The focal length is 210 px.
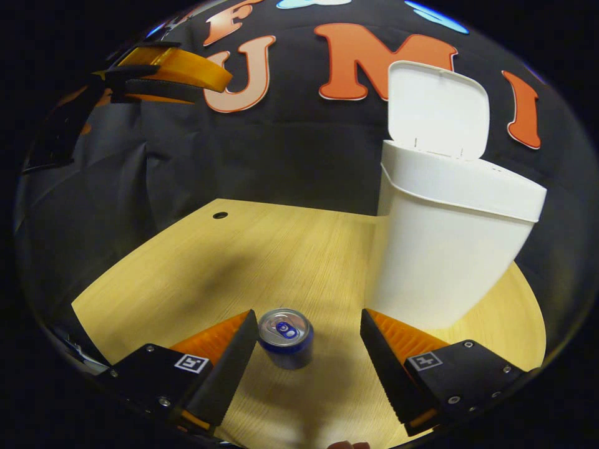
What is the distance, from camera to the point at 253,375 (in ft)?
0.66

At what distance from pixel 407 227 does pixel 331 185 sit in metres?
0.44

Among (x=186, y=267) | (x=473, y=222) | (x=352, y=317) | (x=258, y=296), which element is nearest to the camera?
(x=473, y=222)

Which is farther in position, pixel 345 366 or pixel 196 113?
pixel 196 113

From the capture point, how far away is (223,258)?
45.4 cm

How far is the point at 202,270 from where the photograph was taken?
41.4cm

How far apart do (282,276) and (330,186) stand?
0.34 meters

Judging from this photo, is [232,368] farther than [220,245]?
No

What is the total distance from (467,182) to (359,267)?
0.32 meters

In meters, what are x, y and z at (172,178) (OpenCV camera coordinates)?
(-0.489, -0.203, 0.642)

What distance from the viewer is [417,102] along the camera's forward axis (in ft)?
0.76

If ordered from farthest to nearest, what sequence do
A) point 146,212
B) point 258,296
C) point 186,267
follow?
1. point 146,212
2. point 186,267
3. point 258,296

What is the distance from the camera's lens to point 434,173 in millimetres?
132

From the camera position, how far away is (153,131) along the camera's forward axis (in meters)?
0.52

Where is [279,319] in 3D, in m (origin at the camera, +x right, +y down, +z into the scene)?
(-0.022, 0.113, 0.189)

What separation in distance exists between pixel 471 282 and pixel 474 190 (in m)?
0.14

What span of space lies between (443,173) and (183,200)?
0.82 meters

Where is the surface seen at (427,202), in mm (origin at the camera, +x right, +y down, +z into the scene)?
(111, -22, 147)

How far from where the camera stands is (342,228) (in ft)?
1.83

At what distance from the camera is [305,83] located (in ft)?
1.28

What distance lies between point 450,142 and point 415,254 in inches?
10.00

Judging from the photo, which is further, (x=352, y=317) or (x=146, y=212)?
(x=146, y=212)

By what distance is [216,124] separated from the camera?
548 mm
